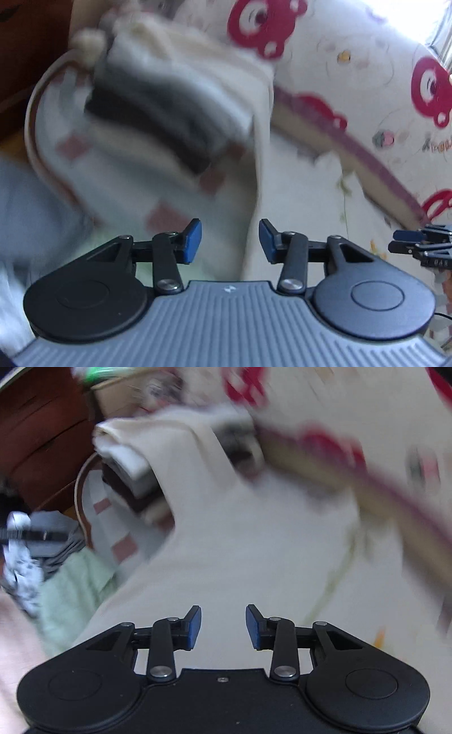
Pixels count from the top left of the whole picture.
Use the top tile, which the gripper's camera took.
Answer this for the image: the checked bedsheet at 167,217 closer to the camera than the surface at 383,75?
Yes
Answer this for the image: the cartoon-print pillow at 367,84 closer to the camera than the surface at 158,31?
No
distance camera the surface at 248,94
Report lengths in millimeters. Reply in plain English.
The camera sees the surface at 248,94 at a depth of 294 mm.
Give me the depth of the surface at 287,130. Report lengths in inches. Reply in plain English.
The distance between the lens and the surface at 287,130 is 26.7 in.
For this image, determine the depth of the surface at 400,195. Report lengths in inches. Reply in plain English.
The surface at 400,195 has a depth from the camera of 24.7 in.
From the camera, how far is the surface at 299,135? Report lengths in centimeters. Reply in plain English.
Relative to the camera, the surface at 299,135 sits at a depth of 67.6 cm.
